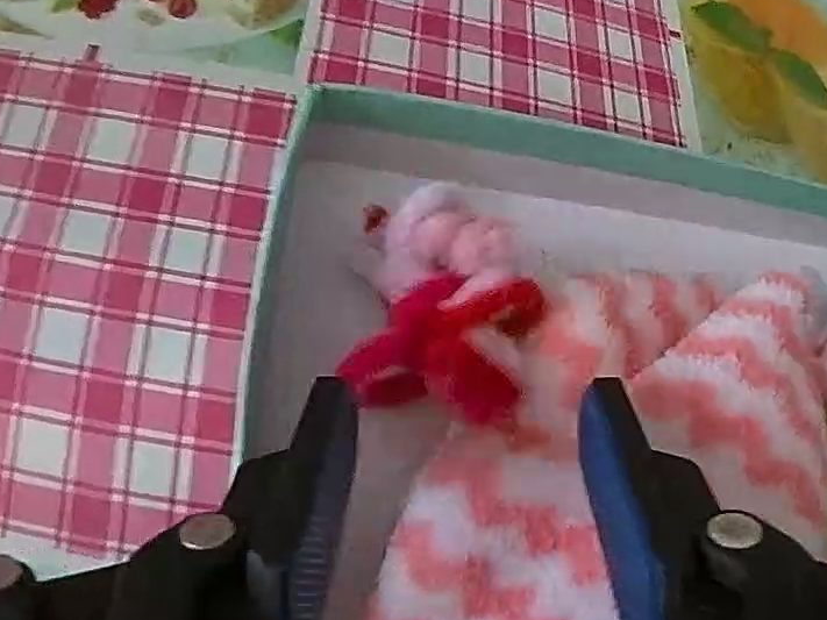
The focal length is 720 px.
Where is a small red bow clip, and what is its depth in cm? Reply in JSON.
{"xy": [442, 348], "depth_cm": 14.0}
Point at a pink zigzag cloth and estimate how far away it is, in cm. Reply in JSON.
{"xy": [494, 594], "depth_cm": 11.9}
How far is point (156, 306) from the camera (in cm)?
15.4
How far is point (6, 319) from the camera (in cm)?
14.0
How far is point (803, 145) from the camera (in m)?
0.251
